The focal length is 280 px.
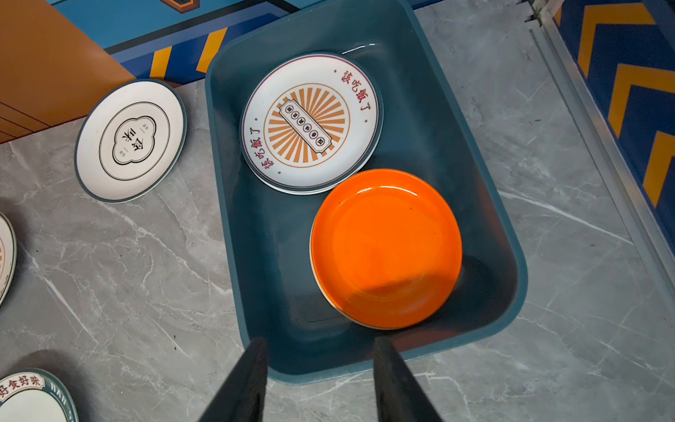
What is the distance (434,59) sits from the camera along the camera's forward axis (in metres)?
0.28

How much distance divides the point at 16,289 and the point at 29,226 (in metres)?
0.08

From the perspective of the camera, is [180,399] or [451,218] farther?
[180,399]

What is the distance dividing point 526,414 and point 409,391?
29.2 centimetres

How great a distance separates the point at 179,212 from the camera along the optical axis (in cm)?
36.9

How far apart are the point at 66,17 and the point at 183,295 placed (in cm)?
33.7

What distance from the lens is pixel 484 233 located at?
0.27 meters

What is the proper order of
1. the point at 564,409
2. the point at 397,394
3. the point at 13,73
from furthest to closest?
the point at 13,73 > the point at 564,409 > the point at 397,394

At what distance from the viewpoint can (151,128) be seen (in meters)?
0.40

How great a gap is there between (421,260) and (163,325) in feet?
1.02

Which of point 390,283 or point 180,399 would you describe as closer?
point 390,283

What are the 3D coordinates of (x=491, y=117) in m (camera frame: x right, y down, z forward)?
(0.180, -0.105, 0.341)

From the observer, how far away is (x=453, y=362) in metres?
0.30

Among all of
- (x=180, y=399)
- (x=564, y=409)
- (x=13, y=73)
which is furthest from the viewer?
(x=13, y=73)

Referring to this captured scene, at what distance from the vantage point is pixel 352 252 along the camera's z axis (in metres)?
0.31

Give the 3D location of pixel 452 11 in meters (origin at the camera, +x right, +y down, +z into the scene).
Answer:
(0.153, -0.250, 0.375)

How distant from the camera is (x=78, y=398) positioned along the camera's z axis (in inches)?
13.21

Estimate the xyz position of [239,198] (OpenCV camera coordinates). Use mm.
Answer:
(-112, -14, 313)

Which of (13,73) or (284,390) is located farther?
(13,73)

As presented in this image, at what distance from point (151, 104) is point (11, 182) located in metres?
0.27

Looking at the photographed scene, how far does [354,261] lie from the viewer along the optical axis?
31.0 cm

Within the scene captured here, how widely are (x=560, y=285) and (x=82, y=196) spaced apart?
61.2 centimetres

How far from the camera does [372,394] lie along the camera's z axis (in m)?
0.30
